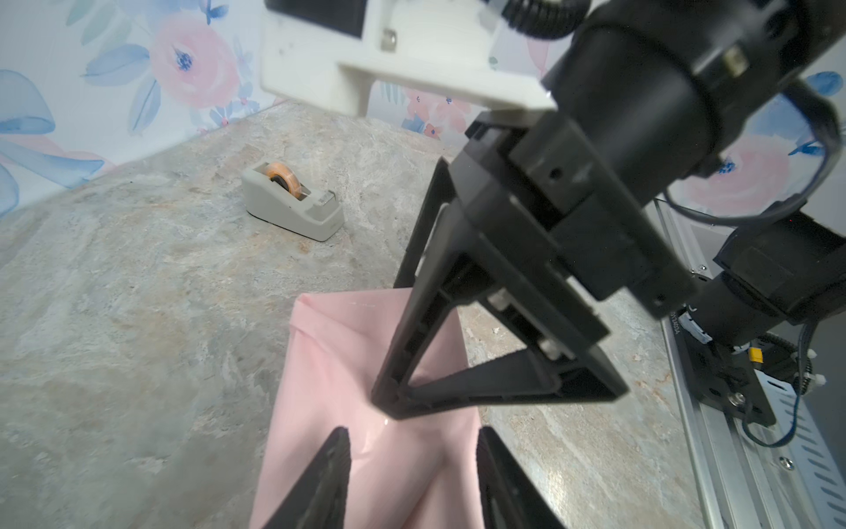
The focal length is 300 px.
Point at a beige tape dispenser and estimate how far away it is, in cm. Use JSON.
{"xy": [292, 201], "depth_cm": 35.0}
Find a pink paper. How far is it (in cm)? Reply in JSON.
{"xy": [347, 357], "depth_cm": 12.4}
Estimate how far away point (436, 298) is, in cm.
8.8
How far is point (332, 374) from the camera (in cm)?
11.9
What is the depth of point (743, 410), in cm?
28.7
